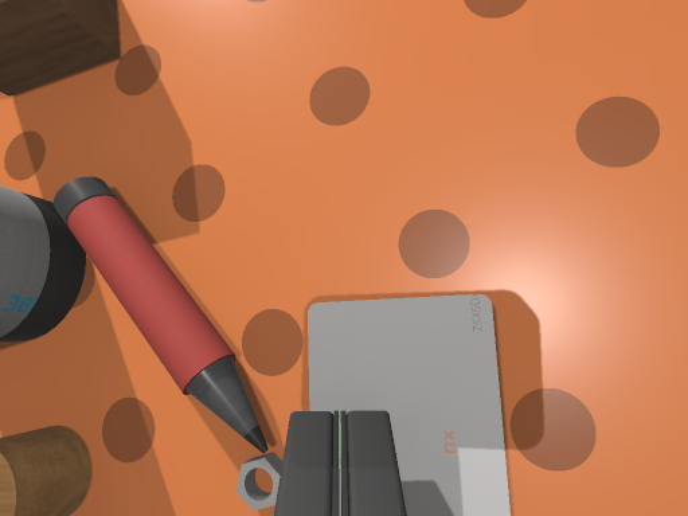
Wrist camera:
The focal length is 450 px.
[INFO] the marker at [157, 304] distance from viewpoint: 13.4 centimetres
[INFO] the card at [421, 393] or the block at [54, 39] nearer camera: The card
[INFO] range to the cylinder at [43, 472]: 13.5 centimetres
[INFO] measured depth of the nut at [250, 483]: 13.3 centimetres
